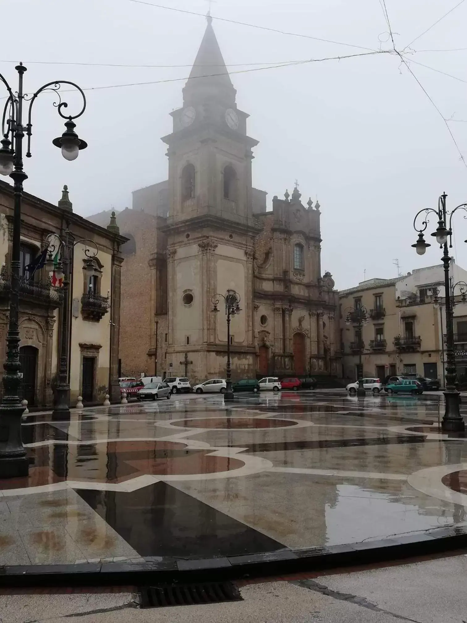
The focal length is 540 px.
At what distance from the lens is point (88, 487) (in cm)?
786

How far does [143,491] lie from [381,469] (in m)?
4.10

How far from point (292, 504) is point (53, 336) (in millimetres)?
22394

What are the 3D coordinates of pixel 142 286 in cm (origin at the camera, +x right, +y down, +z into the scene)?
(-959, -267, 5647)

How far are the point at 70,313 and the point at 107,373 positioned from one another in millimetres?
4710

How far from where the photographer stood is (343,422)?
1770 cm

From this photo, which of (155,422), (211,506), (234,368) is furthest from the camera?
(234,368)

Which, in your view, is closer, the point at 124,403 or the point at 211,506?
the point at 211,506

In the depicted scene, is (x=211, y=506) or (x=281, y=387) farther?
(x=281, y=387)

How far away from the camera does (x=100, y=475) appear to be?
8.73 metres

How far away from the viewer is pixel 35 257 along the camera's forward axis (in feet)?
85.5

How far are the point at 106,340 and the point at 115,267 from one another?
174 inches

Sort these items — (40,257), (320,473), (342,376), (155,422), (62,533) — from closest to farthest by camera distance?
(62,533) → (320,473) → (155,422) → (40,257) → (342,376)

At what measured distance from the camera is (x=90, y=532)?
225 inches

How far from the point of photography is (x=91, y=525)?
596 cm

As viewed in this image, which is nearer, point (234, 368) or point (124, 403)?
point (124, 403)

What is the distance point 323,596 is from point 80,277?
87.0 feet

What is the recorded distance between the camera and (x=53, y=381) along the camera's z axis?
26.5 m

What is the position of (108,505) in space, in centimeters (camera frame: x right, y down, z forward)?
(-159, 247, 682)

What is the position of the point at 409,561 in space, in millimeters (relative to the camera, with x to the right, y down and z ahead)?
(1731, 2463, 5266)

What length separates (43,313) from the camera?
86.5 feet

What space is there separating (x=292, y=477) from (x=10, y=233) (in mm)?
20056

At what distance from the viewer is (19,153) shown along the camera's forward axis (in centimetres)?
938
